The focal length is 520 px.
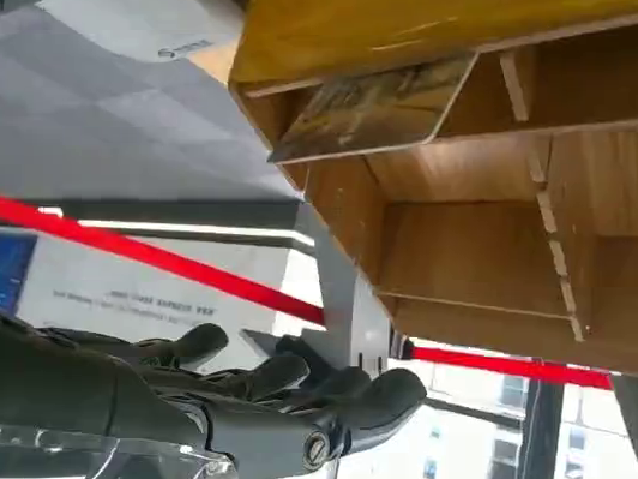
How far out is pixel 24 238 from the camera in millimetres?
5138

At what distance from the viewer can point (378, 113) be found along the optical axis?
0.146 meters

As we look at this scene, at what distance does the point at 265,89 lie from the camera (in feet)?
0.624

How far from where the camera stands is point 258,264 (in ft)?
12.015

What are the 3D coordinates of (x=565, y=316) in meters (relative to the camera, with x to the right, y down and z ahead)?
(0.104, 0.033, 0.226)

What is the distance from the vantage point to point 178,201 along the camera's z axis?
166.43 inches

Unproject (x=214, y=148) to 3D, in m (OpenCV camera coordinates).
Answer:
(-0.582, -0.501, 2.830)

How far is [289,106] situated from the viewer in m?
0.220

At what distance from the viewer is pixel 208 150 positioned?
2.875 meters

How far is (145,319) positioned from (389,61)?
420.7 centimetres

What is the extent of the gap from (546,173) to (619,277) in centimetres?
9.6

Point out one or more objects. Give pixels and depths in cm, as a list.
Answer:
- card (375, 108): 14.9 cm

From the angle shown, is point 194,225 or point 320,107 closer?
point 320,107

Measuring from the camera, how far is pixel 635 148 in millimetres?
209

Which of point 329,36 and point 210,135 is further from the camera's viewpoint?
point 210,135

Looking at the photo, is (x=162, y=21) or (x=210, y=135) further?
(x=210, y=135)

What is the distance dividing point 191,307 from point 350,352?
278.3 centimetres

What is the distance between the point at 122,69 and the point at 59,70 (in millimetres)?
377
